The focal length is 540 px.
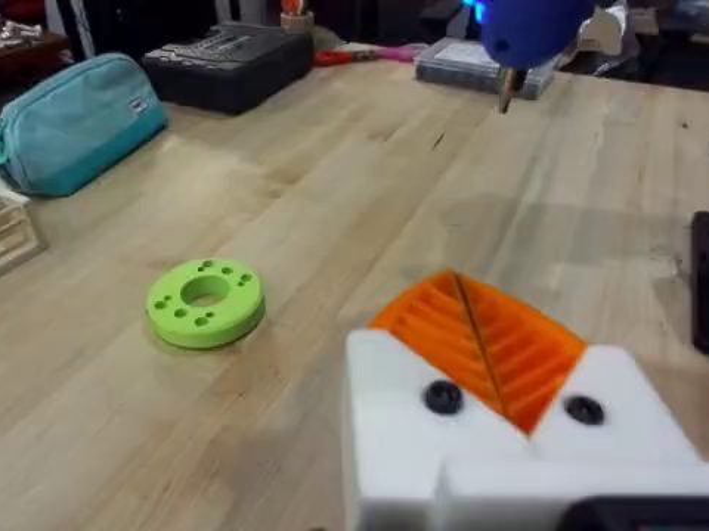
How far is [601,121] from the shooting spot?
73.5 centimetres

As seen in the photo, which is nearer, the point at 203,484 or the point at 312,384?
the point at 203,484

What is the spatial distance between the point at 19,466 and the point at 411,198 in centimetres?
41.3

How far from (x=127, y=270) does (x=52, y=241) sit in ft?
0.316

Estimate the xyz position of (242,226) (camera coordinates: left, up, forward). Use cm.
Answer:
(10.9, 3.8, 52.0)

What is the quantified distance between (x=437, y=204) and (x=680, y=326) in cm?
23.9

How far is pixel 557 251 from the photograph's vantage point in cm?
50.0

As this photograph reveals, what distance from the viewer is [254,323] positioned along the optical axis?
0.405 m

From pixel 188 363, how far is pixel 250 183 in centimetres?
26.4

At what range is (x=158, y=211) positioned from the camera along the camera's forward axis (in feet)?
1.760

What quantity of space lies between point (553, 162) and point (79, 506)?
0.577 meters

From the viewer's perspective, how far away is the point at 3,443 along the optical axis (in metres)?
0.321

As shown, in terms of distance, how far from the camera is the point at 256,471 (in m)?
0.314

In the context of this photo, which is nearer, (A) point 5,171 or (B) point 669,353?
(B) point 669,353

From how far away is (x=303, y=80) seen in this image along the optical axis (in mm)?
853

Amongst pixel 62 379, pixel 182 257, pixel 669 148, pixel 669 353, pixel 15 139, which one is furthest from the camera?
pixel 669 148

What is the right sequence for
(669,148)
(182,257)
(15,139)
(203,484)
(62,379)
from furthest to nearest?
(669,148) → (15,139) → (182,257) → (62,379) → (203,484)

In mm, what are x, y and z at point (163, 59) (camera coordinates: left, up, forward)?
(266, 287, 737)

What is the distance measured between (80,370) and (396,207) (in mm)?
329

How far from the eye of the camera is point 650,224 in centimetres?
54.1

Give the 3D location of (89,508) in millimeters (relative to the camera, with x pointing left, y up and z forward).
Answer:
(148, -136, 291)

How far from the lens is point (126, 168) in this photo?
0.610 metres

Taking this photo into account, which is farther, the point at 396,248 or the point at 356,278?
the point at 396,248
